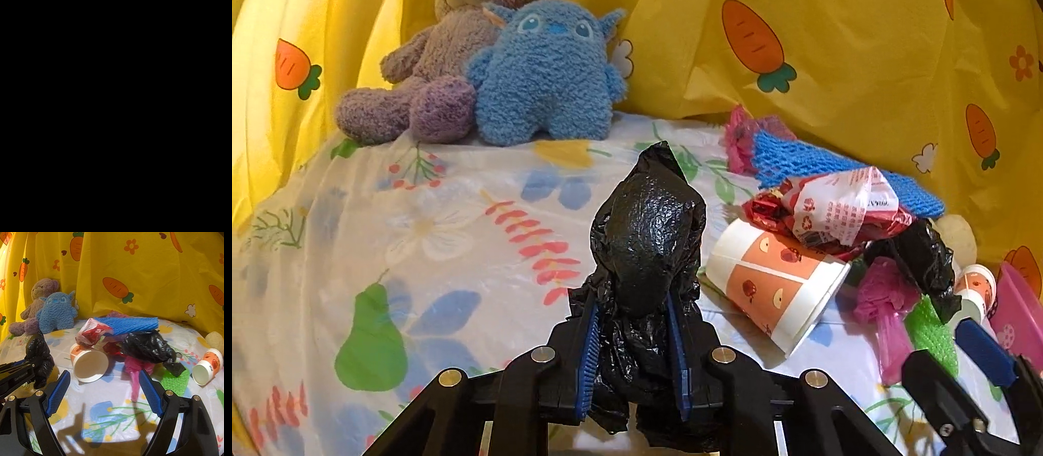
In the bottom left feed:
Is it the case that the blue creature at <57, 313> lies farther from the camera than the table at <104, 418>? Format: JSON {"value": true}
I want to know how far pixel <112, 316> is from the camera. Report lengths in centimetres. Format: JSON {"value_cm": 36.3}
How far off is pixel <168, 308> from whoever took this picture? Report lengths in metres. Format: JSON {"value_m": 0.389}
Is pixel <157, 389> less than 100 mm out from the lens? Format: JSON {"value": true}
